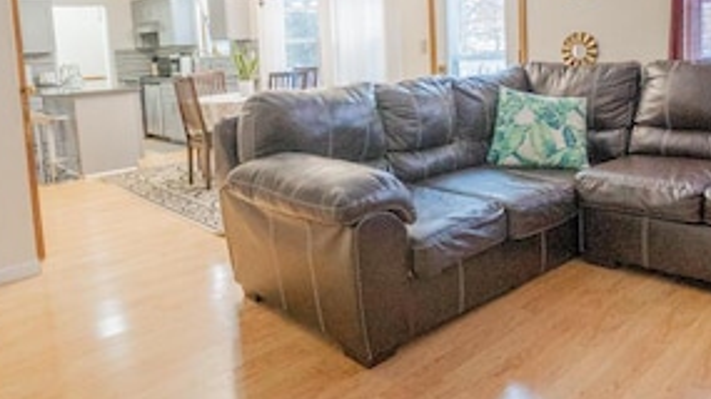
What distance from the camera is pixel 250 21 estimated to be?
252 inches

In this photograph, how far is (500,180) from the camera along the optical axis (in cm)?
277

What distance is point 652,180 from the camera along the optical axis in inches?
101

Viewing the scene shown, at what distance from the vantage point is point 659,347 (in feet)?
7.07

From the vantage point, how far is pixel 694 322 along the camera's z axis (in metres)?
2.31

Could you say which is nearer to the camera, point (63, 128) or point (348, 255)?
point (348, 255)

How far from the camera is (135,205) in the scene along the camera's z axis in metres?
4.53

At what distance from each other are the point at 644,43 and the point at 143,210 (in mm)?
3683

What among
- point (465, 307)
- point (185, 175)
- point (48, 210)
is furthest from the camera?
point (185, 175)

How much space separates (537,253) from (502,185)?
0.35 meters

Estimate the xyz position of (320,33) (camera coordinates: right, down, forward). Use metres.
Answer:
(-0.37, -1.77, 5.71)

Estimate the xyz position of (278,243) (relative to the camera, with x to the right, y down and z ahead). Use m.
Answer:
(-0.32, 0.15, 2.37)

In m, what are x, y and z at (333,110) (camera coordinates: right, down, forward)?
(-0.11, -0.45, 2.71)

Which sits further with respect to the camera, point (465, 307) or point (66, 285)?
point (66, 285)

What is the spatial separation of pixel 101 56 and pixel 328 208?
308 inches

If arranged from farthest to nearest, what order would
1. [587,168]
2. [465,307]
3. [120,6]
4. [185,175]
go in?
[120,6] → [185,175] → [587,168] → [465,307]

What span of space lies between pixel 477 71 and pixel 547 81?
1.10 m

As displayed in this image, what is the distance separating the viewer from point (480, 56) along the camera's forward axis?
14.1ft

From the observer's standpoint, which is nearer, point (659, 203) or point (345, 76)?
point (659, 203)

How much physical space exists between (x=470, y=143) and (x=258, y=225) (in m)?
1.34

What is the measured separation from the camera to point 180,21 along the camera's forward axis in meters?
7.21

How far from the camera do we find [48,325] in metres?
2.65

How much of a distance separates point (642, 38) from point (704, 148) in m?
0.87
